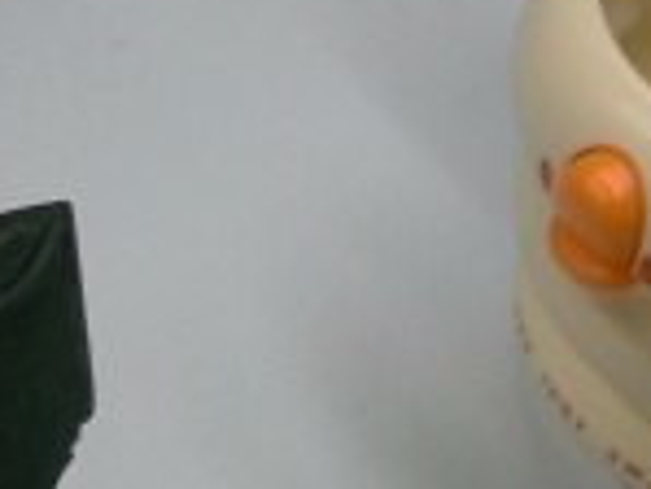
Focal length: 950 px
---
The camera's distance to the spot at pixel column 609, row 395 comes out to 6.8 inches.
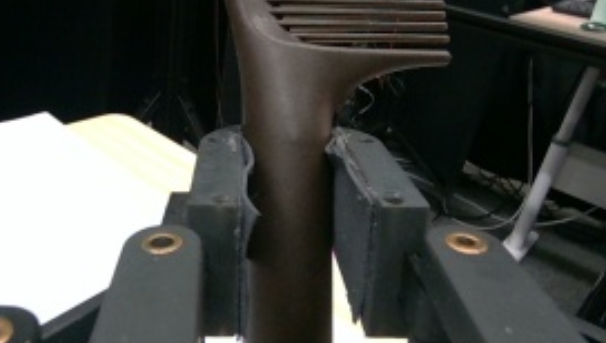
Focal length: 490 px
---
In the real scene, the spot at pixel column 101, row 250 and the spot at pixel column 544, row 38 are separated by 31.5 inches, point to point.
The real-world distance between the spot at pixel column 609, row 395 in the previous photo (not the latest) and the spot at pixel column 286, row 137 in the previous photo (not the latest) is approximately 5.1 inches.
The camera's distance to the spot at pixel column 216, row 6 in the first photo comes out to 12.2 inches.
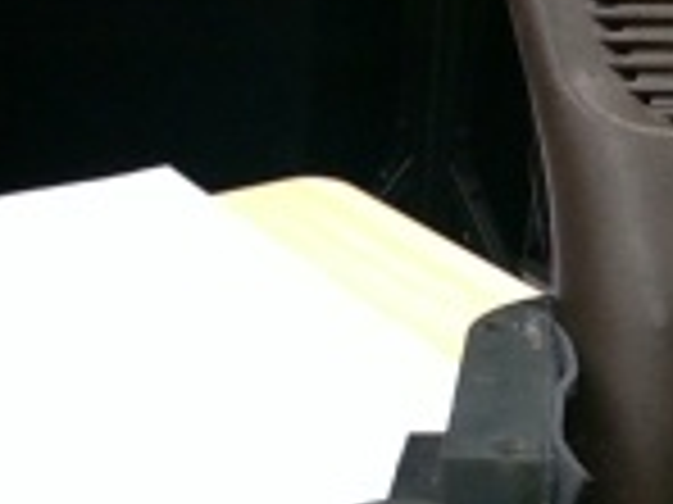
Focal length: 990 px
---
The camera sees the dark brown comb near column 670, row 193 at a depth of 3.1 inches.
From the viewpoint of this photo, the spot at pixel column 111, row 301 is 16.3 inches away.
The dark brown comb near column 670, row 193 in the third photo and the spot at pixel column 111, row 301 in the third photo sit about 13.9 inches from each other.
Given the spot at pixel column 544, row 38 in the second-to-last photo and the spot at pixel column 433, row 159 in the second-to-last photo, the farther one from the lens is the spot at pixel column 433, row 159 in the second-to-last photo.
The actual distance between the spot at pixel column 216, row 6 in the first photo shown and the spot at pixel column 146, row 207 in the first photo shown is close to 3.3 inches.
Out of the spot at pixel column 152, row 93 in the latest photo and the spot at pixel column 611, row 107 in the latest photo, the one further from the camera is the spot at pixel column 152, row 93 in the latest photo.
